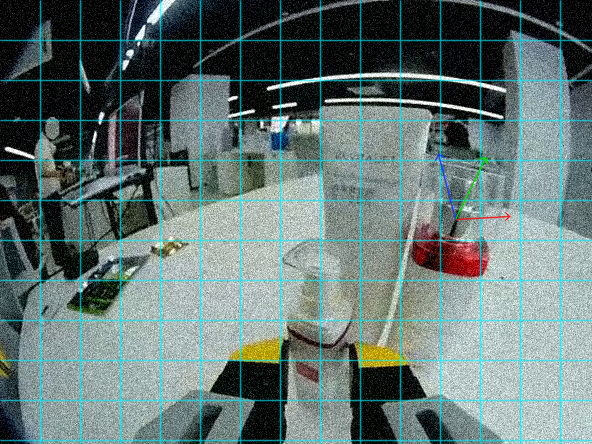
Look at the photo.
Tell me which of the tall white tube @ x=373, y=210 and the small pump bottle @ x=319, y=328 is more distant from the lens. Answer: tall white tube
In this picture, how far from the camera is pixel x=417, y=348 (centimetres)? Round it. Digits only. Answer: 10
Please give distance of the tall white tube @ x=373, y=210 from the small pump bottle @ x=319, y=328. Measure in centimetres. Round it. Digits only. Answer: 6
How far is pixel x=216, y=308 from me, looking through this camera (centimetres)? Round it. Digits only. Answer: 23
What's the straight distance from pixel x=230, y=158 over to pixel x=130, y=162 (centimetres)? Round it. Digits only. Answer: 298
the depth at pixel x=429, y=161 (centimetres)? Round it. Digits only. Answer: 9
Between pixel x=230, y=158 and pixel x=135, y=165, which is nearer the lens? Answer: pixel x=135, y=165
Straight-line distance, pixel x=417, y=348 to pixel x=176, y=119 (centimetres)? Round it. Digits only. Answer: 508
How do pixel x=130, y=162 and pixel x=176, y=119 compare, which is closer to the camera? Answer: pixel x=130, y=162
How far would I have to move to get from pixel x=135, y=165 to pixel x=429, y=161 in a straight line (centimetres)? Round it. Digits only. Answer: 71
